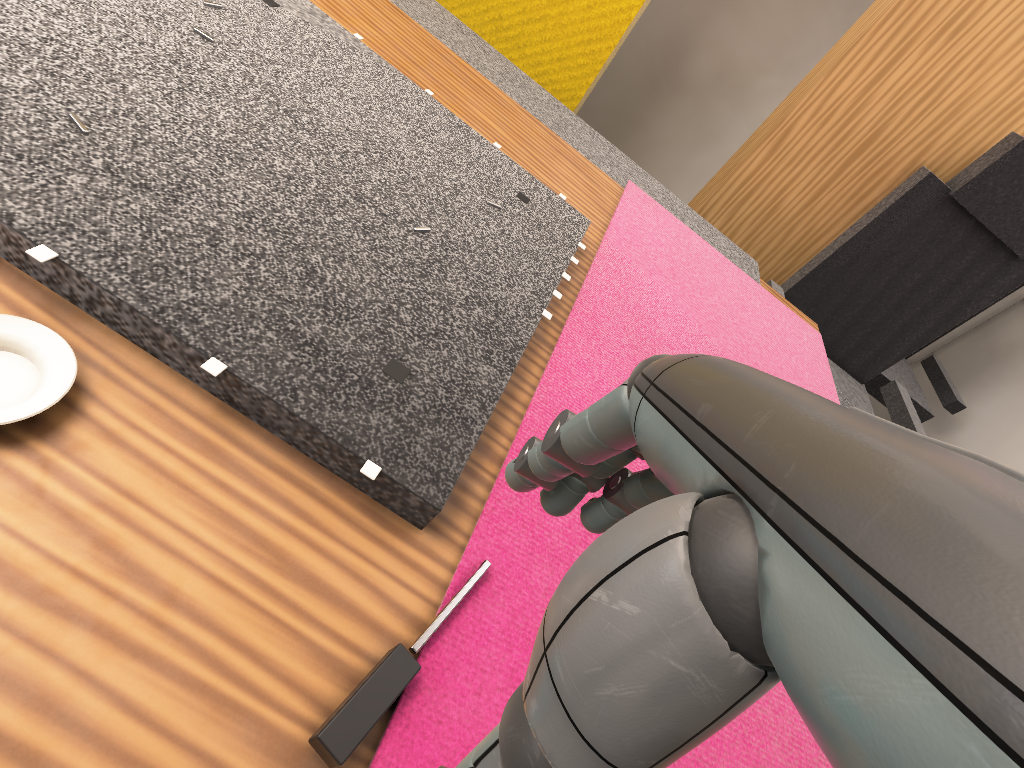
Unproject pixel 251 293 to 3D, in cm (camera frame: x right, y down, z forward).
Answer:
(-27.3, -9.5, 55.1)

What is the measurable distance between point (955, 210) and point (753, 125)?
117.4 centimetres

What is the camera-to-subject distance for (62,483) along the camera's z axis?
41.4 centimetres

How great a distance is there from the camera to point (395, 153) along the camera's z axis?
86.3 cm

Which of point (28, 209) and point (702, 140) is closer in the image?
point (28, 209)

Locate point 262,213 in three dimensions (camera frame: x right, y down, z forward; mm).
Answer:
(-297, -203, 627)

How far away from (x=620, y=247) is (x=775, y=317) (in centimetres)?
59.1

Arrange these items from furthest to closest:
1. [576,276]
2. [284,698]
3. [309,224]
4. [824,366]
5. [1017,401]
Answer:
1. [1017,401]
2. [824,366]
3. [576,276]
4. [309,224]
5. [284,698]

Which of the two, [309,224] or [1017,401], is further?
[1017,401]

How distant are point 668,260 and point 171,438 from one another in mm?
1167

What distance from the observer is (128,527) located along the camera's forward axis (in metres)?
0.420

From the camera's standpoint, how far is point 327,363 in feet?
1.804

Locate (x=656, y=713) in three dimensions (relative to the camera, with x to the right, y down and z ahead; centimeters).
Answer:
(2.3, 5.2, 8.3)

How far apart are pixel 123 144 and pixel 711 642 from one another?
74.0 centimetres

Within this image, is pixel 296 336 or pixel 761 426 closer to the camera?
pixel 761 426

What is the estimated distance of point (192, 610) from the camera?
41.0cm

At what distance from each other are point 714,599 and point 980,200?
6.964ft

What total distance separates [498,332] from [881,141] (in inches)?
66.42

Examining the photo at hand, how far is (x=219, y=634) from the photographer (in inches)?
16.14

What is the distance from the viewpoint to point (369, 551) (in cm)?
51.0

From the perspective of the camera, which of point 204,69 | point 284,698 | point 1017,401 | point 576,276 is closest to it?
point 284,698

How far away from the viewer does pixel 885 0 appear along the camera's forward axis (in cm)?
156.4

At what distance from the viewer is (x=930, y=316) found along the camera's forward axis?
1829mm
